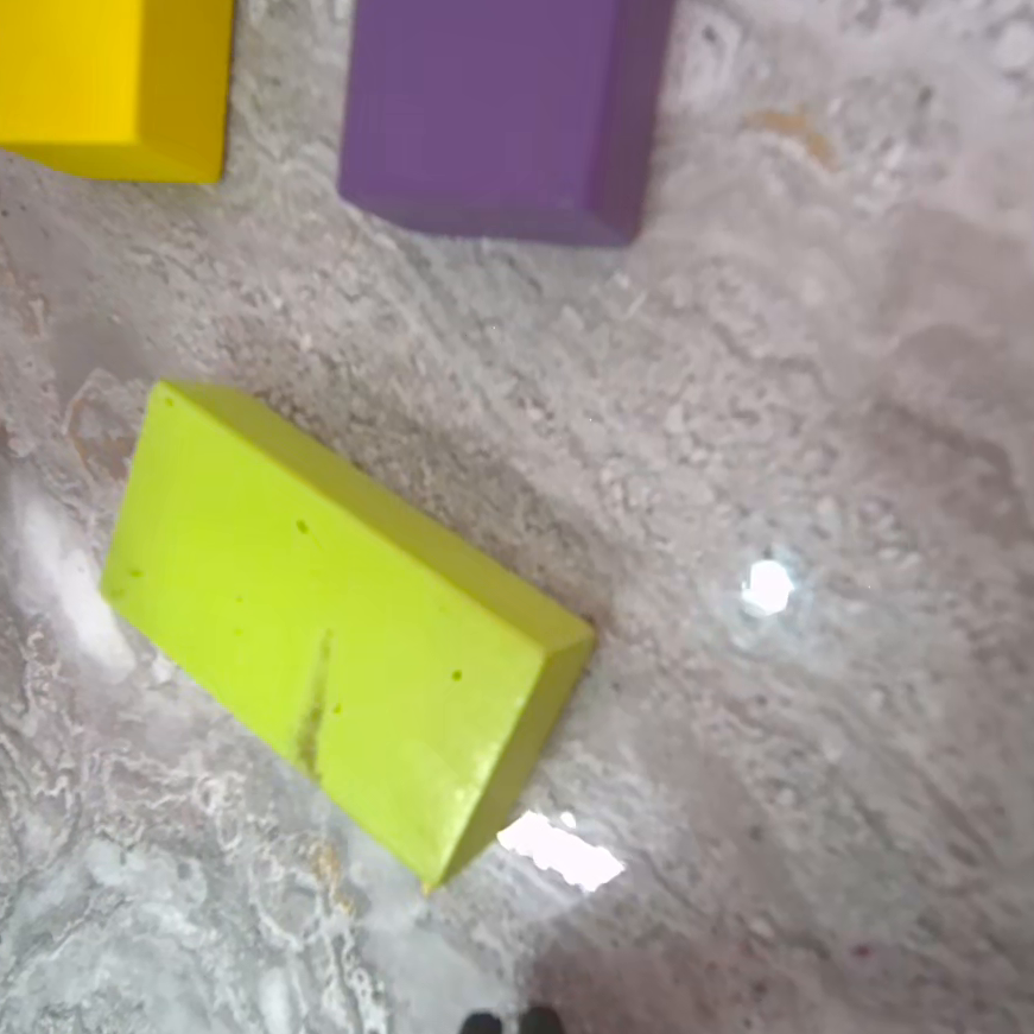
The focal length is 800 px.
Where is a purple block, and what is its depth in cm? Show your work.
Position in the image: (512, 1)
Endpoints: (352, 49), (659, 79)
Apparent span = sqrt((659 - 352)^2 + (79 - 49)^2) = 308 px
Physical span: about 3.0 cm
Distance = focal length * physical span / apparent span = 800 * 3.0 / 308 = 7.8 cm
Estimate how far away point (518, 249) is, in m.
0.09
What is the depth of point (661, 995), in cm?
9.3
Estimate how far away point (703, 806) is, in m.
0.09
